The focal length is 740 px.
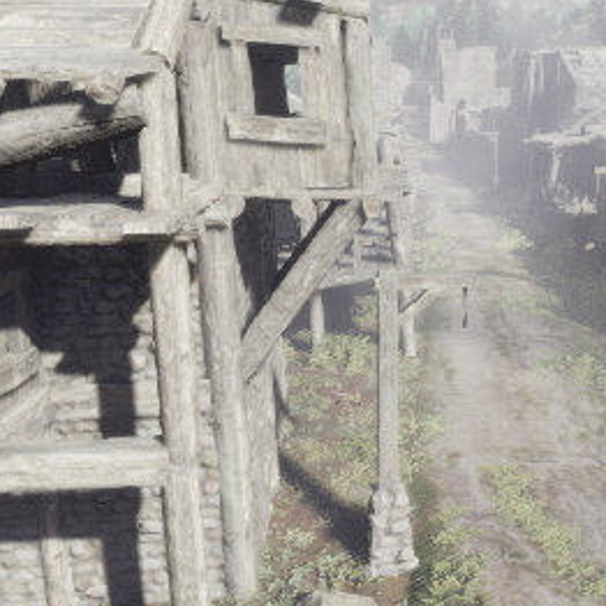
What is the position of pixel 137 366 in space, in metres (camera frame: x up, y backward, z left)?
(-0.86, -11.09, 2.23)

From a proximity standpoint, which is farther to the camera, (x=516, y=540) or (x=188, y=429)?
(x=516, y=540)

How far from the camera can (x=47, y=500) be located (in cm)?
1164

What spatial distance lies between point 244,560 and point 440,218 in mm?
33476

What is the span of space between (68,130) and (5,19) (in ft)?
5.89

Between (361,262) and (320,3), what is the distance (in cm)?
1082

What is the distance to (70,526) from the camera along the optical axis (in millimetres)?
11805

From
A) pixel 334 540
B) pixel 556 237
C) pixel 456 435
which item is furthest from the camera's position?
pixel 556 237

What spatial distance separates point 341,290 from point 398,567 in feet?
37.0

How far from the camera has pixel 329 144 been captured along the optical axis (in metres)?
10.3

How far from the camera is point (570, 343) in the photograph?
782 inches

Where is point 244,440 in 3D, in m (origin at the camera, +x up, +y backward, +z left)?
(-1.99, -11.35, 0.77)

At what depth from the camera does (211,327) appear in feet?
35.7

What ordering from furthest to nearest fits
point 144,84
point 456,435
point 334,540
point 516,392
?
1. point 516,392
2. point 456,435
3. point 334,540
4. point 144,84

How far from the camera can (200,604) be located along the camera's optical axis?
30.8ft

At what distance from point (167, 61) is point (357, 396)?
11124 millimetres

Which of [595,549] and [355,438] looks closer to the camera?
[595,549]

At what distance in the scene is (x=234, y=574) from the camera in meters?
11.7

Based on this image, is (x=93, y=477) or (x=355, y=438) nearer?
(x=93, y=477)

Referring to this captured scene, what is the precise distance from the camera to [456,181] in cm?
6152

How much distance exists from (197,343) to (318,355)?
886 cm

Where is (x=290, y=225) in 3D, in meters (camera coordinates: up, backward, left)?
(3.37, -31.86, 0.36)

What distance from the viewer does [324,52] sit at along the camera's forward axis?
10.0 metres
